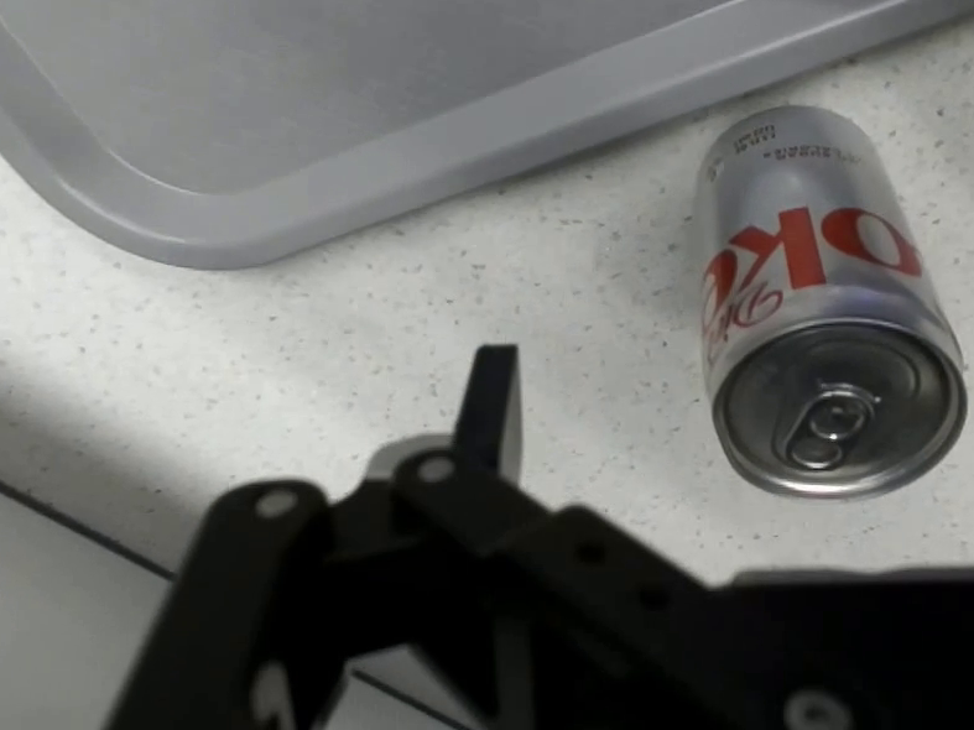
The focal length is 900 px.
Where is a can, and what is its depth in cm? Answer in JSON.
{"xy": [829, 350], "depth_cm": 18.4}
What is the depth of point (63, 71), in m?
0.272
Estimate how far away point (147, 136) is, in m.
0.284
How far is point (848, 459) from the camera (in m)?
0.201
